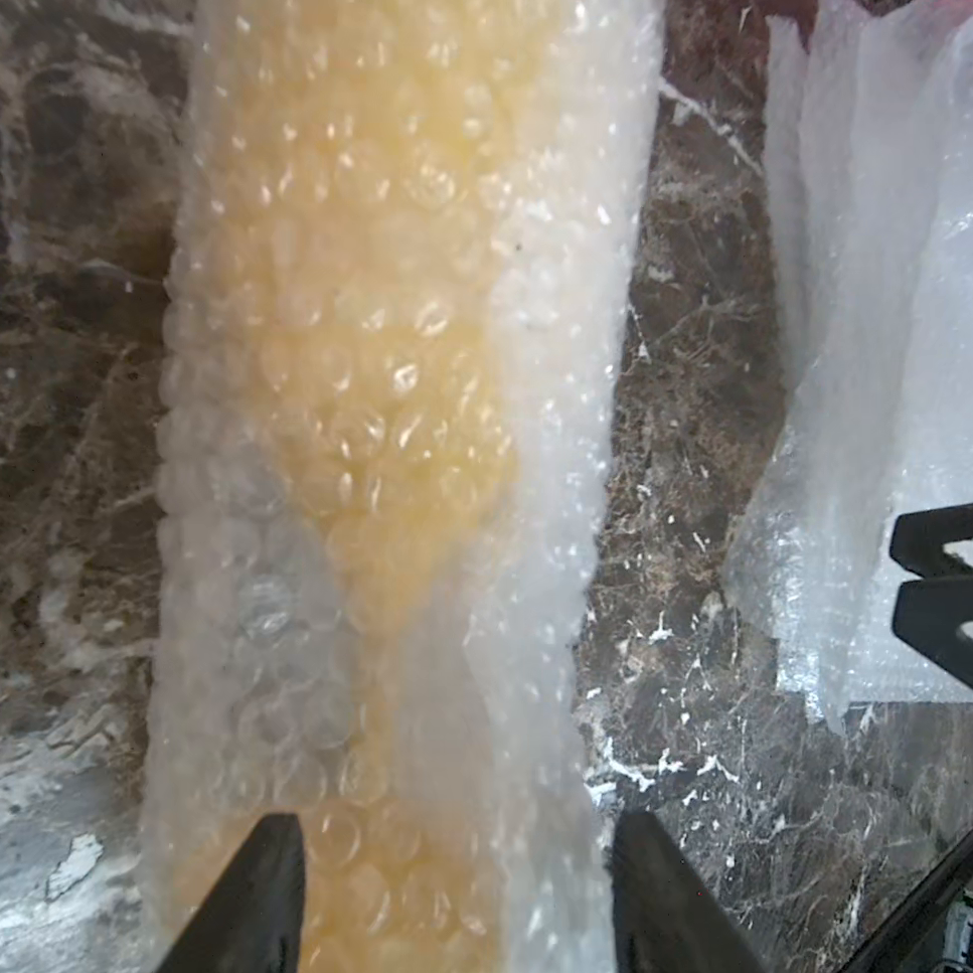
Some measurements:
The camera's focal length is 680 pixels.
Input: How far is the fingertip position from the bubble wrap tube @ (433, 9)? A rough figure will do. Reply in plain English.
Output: Distance from the fingertips to the bubble wrap tube @ (433, 9): 5 in.
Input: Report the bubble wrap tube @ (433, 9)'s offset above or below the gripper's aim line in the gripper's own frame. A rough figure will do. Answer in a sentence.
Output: It's 4 in up in the gripper's frame.
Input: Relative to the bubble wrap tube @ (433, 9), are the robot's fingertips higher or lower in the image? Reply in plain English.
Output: In the image, the robot's fingertips appear lower than the bubble wrap tube @ (433, 9).
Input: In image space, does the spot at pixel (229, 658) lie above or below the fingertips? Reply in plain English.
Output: In the photo, the spot at pixel (229, 658) is above the fingertips.
